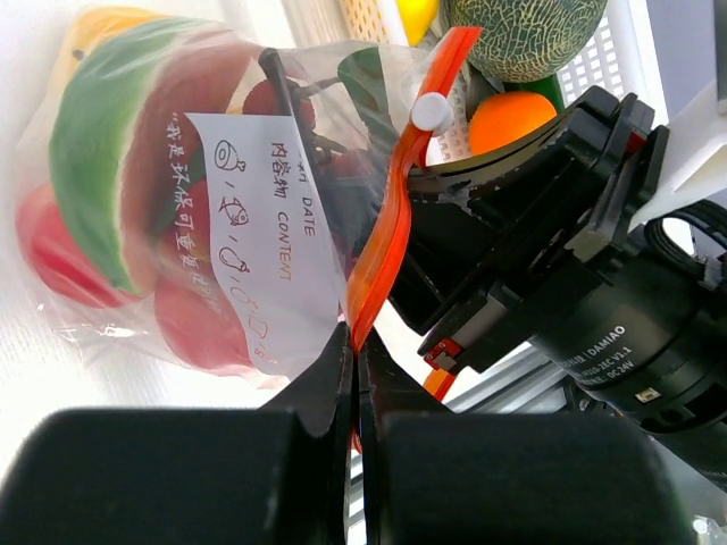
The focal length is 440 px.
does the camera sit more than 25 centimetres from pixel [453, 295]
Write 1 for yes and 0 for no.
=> 0
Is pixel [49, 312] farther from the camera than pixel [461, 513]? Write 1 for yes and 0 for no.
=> 1
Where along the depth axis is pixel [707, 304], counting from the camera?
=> 13.4 centimetres
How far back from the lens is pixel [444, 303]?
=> 16.9 centimetres
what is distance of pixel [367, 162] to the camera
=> 17.0 centimetres
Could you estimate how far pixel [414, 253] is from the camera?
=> 17.7 centimetres
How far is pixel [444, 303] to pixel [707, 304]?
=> 8.2 centimetres
